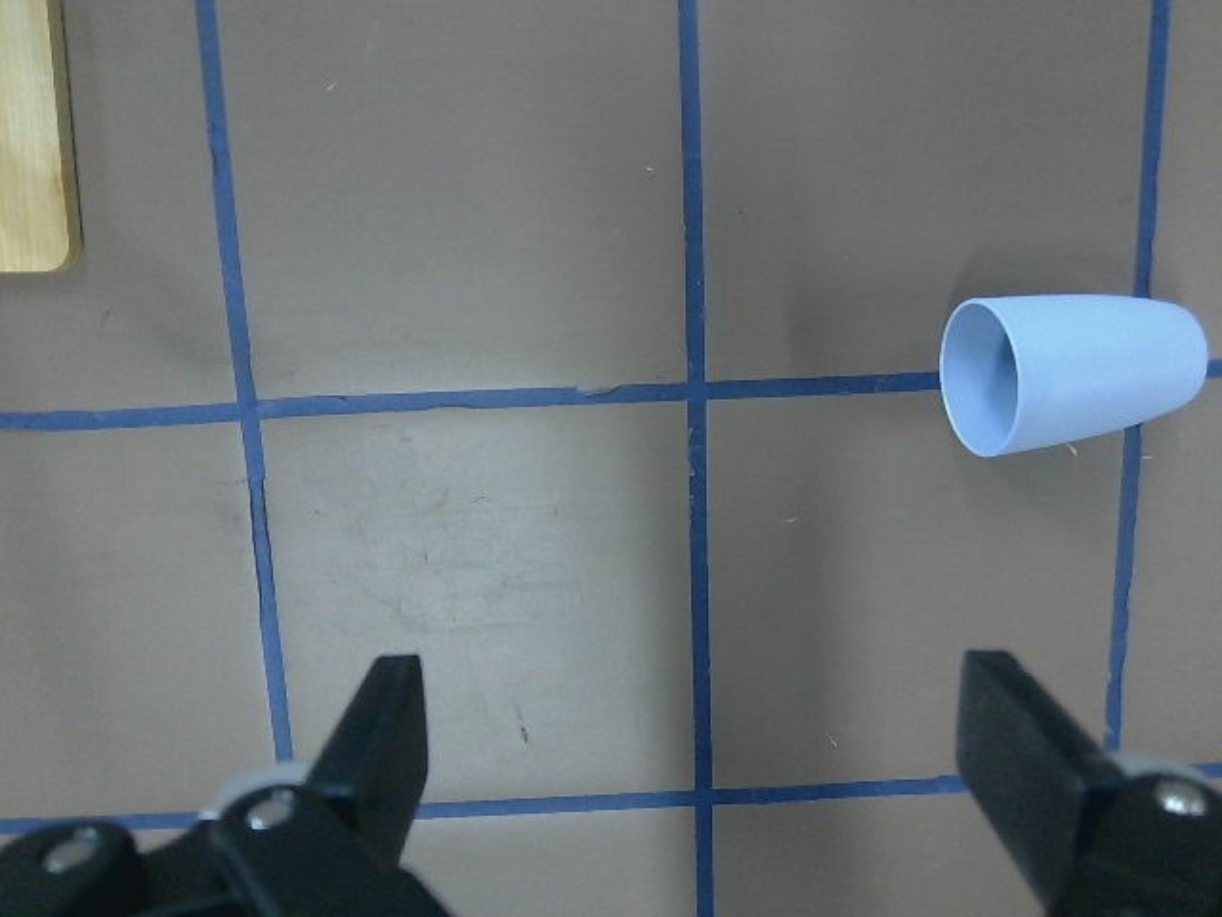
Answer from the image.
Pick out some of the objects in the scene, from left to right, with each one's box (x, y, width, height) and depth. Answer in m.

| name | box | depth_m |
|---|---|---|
| wooden board | [0, 0, 80, 273] | 0.446 |
| light blue cup | [939, 294, 270, 163] | 0.404 |

